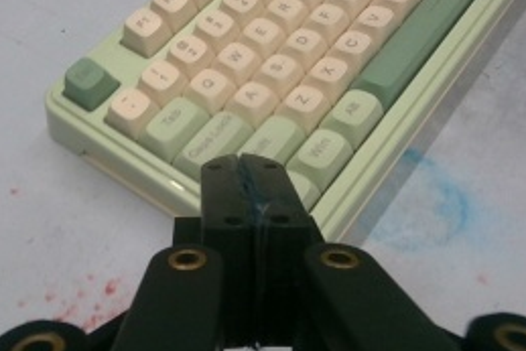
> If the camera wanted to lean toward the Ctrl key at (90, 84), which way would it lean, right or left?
left
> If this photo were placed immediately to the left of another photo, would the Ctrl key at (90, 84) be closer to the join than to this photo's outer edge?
no
